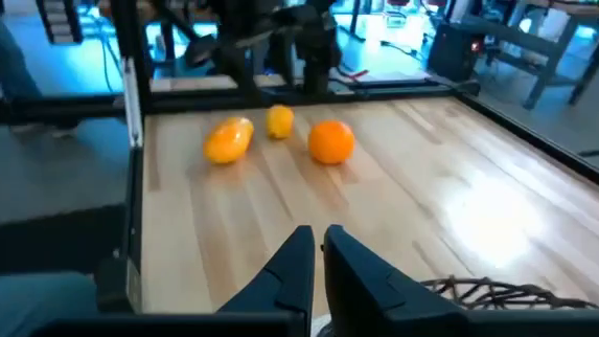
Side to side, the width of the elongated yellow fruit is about 0.061 m.
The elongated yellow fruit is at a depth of 0.530 m.
